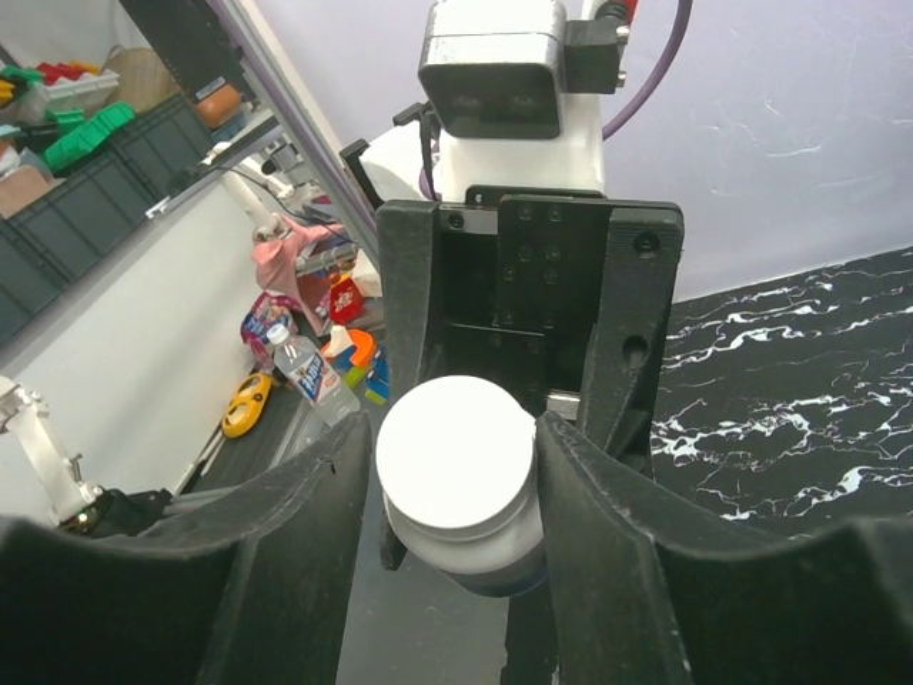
[request] Camera distance of the white cap at (x=458, y=438) (m)?
[reply] Around 0.136 m
[request] Give your best guess for how wide the white cap at (x=458, y=438) is. Use m.
[reply] Around 0.038 m
